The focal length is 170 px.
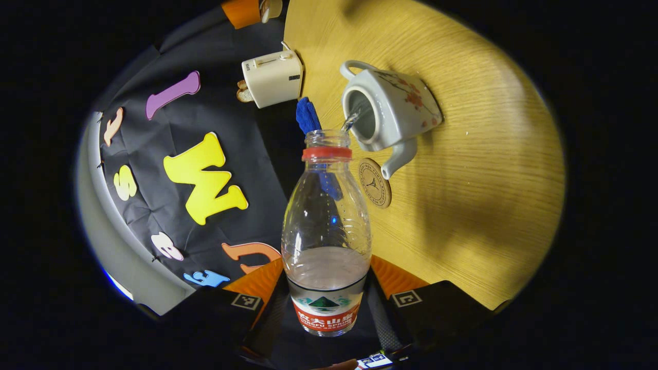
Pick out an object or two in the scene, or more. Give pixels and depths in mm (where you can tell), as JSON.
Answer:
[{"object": "round cork coaster", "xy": [374, 183], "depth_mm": 321}, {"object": "clear water bottle", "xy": [327, 231]}, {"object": "open white teapot", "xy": [405, 111]}]

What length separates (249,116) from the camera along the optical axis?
460 millimetres

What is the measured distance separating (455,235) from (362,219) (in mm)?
157

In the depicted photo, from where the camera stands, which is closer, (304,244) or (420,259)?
(304,244)

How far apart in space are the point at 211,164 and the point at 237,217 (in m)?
0.248

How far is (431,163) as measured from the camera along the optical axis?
15.9 centimetres

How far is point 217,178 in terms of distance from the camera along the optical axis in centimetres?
49.0

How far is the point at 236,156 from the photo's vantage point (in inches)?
19.24

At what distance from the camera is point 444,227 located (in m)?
0.167

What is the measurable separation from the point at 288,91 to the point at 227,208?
1.654 ft

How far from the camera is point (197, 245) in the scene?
545mm

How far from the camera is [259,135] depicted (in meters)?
0.488

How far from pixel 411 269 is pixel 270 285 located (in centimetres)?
33.0

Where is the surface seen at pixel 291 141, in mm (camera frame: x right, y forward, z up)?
(-124, 522, 174)

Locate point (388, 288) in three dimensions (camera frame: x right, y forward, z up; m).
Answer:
(0.037, 0.077, -0.071)

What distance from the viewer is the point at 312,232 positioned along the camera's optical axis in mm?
87

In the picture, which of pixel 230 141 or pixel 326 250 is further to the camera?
pixel 230 141
